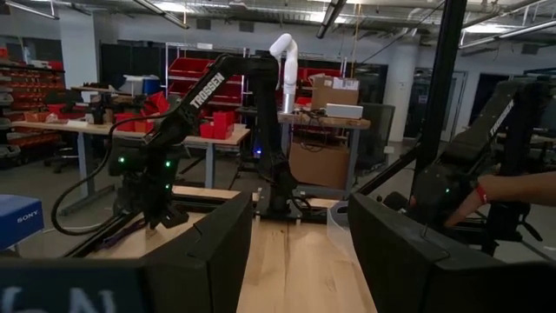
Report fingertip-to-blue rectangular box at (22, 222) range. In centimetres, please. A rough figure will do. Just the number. 38
